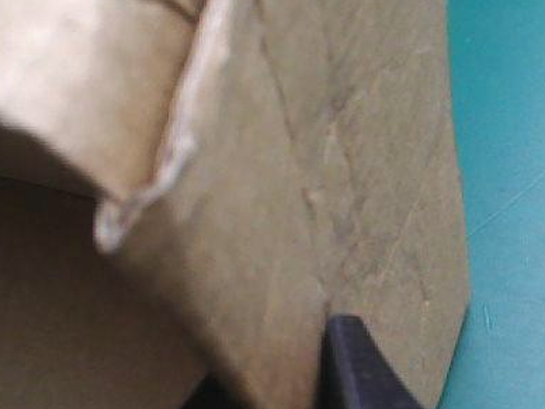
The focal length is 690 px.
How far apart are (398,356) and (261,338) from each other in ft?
0.277

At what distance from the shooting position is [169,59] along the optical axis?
0.070 metres

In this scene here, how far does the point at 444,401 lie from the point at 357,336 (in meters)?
0.131

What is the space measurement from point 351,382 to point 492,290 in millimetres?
162

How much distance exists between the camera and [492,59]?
305 mm

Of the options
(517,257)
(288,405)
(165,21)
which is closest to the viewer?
(165,21)

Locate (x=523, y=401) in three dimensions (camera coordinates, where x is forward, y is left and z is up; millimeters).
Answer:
(217, -78, -61)

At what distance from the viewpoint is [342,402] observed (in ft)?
0.297

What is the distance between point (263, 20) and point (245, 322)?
0.115 ft

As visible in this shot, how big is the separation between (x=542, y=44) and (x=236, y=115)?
0.263 metres

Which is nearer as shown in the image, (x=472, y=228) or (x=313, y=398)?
(x=313, y=398)

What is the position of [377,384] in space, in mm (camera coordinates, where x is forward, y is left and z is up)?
(93, -14, -24)

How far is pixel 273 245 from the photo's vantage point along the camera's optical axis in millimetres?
87

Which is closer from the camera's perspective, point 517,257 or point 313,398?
point 313,398

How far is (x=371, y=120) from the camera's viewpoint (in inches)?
4.70

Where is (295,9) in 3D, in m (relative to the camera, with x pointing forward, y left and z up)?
(0.088, -0.003, 0.025)

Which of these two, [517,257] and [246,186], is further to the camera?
[517,257]

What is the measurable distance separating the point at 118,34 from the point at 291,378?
5.1cm

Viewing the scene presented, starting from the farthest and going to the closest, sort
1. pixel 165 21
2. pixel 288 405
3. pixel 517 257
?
pixel 517 257
pixel 288 405
pixel 165 21

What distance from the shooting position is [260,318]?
84 millimetres

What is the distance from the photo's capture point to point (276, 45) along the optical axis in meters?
0.084

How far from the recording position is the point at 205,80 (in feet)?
0.231

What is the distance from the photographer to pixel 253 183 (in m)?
0.081
